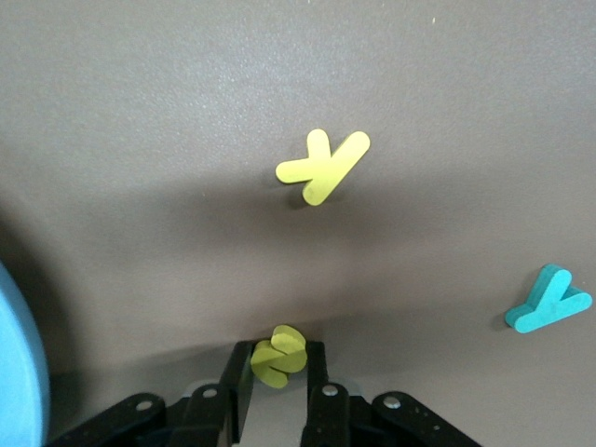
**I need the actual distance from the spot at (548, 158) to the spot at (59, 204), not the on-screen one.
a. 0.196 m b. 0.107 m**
a. 0.196 m

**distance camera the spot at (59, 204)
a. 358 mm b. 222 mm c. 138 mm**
c. 138 mm

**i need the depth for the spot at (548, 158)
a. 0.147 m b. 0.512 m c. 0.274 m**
a. 0.147 m

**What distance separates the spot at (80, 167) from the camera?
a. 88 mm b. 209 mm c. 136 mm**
c. 136 mm

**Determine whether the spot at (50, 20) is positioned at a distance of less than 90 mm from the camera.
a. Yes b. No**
b. No

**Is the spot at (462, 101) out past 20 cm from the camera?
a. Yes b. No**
b. No

